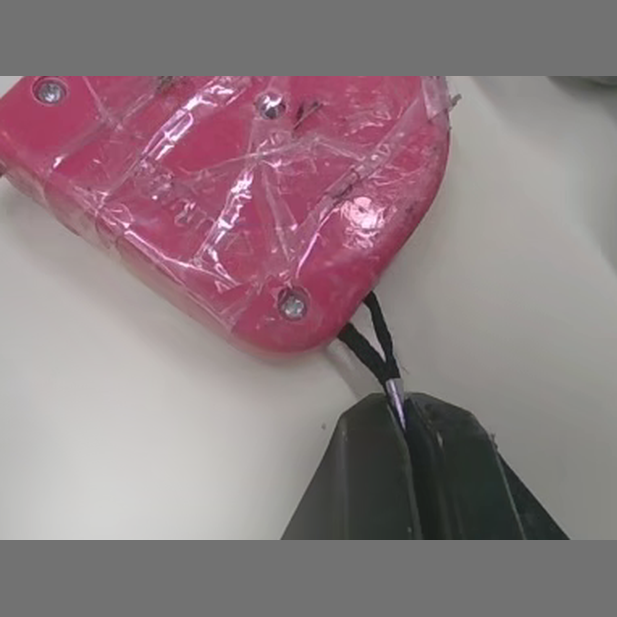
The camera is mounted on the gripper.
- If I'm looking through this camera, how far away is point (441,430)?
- 8.1 cm.
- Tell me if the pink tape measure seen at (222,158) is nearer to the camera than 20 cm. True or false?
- True.
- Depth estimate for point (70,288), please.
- 10.6 cm.
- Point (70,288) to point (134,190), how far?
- 2.6 cm.
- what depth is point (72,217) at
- 9.5 cm.
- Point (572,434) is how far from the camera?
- 10.5 cm.
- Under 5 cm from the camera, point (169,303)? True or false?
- False.
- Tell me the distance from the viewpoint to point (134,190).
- 9.0 cm.
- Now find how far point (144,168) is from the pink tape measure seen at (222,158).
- 1.1 cm.
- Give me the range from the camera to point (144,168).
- 9.1 cm.
